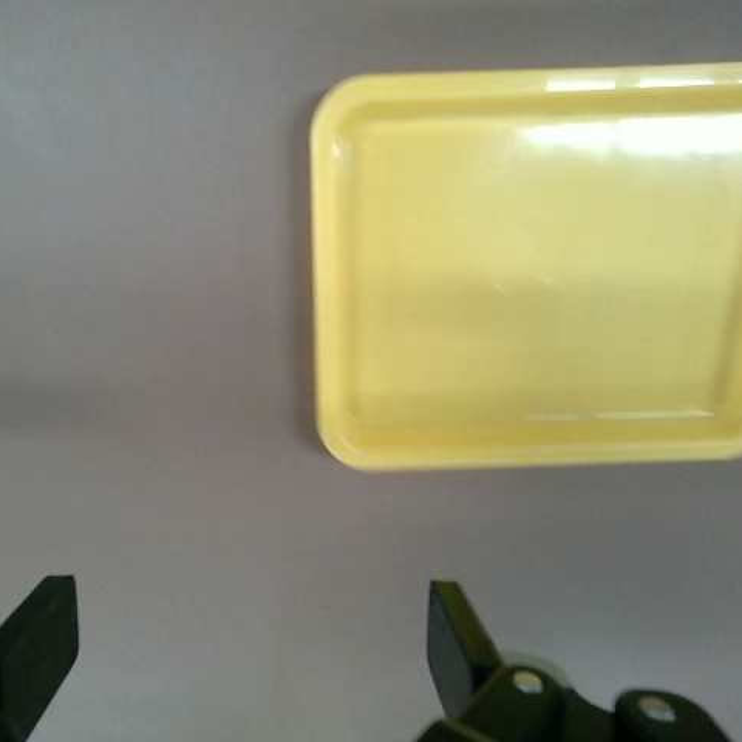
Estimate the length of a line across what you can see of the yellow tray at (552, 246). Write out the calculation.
True span: about 26.8 cm
Edges: (547, 72), (559, 463)
Span in the image = sqrt((559 - 547)^2 + (463 - 72)^2) = 391 px
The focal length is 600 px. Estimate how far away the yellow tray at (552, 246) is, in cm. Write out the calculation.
Depth = focal length * true span / span in the image = 600 * 26.8 / 391 = 41.1 cm
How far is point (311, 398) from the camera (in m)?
0.46
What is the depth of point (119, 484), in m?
0.48
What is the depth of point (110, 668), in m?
0.54
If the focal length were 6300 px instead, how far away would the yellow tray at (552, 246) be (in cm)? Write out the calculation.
Depth = focal length * true span / span in the image = 6300 * 26.8 / 391 = 431.8 cm
